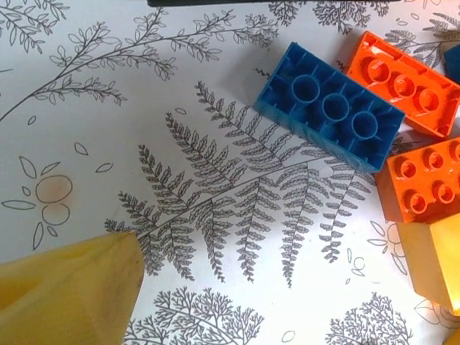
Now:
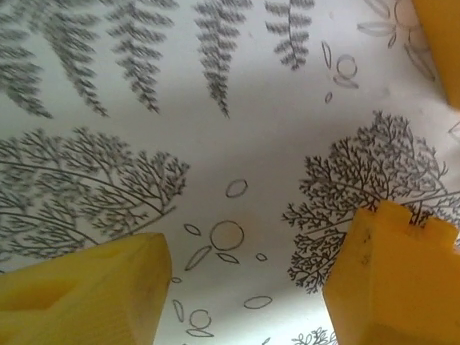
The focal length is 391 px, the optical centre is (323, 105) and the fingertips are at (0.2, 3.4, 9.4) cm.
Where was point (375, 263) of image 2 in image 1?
out of view
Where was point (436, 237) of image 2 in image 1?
out of view
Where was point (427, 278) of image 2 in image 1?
out of view
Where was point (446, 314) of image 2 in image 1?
out of view
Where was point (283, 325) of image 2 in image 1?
out of view
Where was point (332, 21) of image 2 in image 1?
[354, 236]
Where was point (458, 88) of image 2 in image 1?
[419, 283]
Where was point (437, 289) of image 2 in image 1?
out of view
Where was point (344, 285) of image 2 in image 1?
out of view
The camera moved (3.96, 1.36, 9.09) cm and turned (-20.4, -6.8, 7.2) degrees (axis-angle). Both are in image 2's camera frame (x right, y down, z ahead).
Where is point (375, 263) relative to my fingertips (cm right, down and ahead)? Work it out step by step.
Same point in image 1: out of view, so can't triangulate
Estimated depth ≈ 9.2 cm
Right of the camera = (x - centre x) × depth / focal length = (375 - 323) × 9.2 / 391 = 1.2 cm
Down from the camera = (y - centre y) × depth / focal length = (263 - 105) × 9.2 / 391 = 3.7 cm
From the fingertips = (right, down, depth) - fingertips = (1.2, 3.7, 9.2) - (0.2, 3.4, 9.4) = (1.0, 0.3, -0.2) cm
Between the fingers? yes
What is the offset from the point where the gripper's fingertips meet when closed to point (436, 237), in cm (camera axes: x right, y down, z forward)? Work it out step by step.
Same point in image 1: out of view, so can't triangulate
Estimated depth ≈ 11.0 cm
Right of the camera = (x - centre x) × depth / focal length = (436 - 323) × 11.0 / 391 = 3.2 cm
Down from the camera = (y - centre y) × depth / focal length = (237 - 105) × 11.0 / 391 = 3.7 cm
From the fingertips = (right, down, depth) - fingertips = (3.2, 3.7, 11.0) - (0.2, 3.4, 9.4) = (3.0, 0.3, 1.6) cm
Between the fingers? maybe
